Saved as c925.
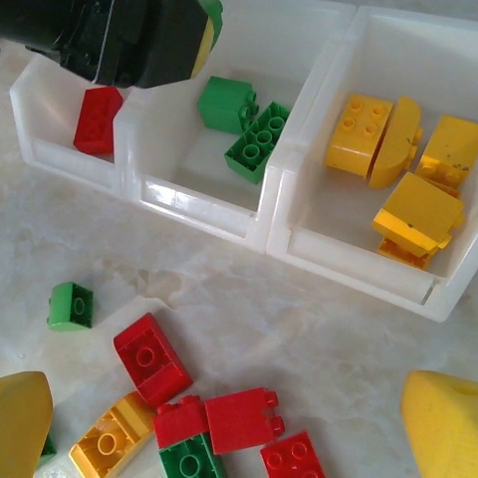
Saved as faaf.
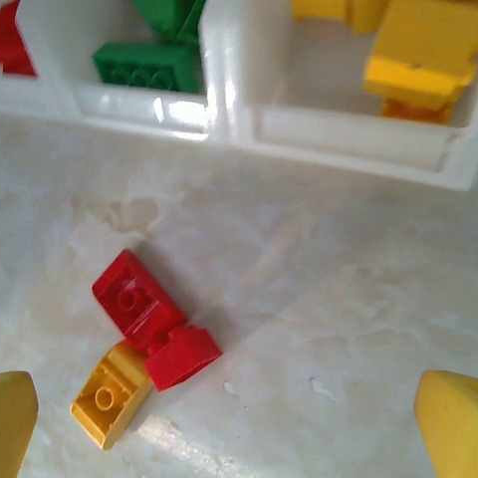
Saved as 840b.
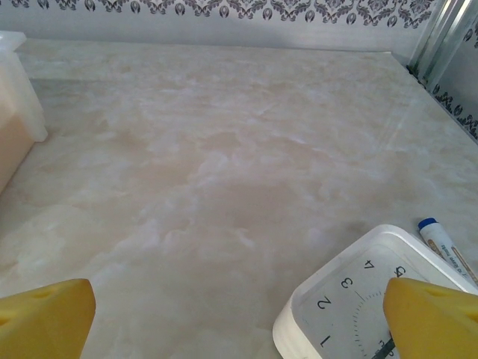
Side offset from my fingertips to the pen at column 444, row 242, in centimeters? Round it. right 13 cm
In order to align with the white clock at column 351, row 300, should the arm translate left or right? right
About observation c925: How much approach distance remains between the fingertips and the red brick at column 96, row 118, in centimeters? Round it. approximately 31 cm
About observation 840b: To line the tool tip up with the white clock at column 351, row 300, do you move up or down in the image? down
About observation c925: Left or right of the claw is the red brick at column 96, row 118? left
